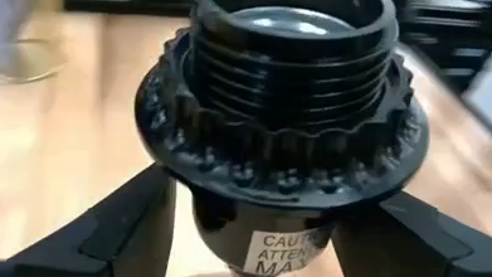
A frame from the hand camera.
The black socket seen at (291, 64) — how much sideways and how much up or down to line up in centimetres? Move 0.3 cm to the right and 3.9 cm up to align with the black socket seen at (291, 64).
